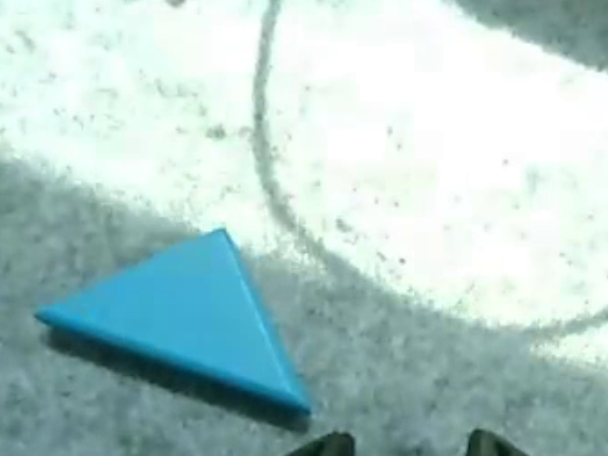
1. At what distance from the camera does the surface at column 540, row 109 appear in m?
About 0.152 m
2. I'd like to know the distance between the blue triangle at pixel column 178, row 313 and the surface at column 540, row 198. (Unit: m)
About 0.067 m
3. The surface at column 431, row 85 vs the blue triangle at pixel column 178, row 313: how much deeper into the scene is the first in m?
About 0.023 m
4. What depth does the camera see the surface at column 540, row 198 at in m?
About 0.145 m
5. depth of the surface at column 274, row 55
(Unit: m)
About 0.161 m
6. depth of the surface at column 429, row 4
(Unit: m)
About 0.163 m
